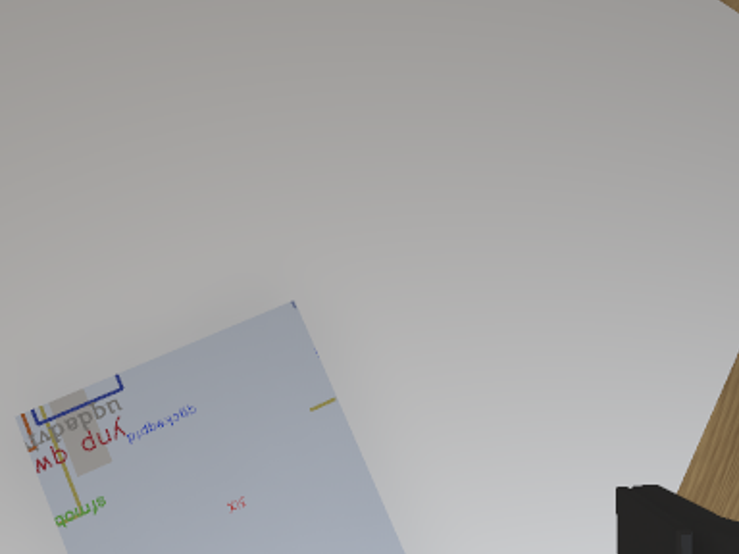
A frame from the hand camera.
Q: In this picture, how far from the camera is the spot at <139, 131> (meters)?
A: 0.446 meters.
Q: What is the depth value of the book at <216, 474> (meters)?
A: 0.406 meters.
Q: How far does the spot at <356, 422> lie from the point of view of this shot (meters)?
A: 0.450 meters.
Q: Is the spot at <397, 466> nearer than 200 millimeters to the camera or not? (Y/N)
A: N.
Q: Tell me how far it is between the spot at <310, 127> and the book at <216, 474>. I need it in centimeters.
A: 19.0 centimeters.
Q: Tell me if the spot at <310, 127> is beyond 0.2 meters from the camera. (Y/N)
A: Y.
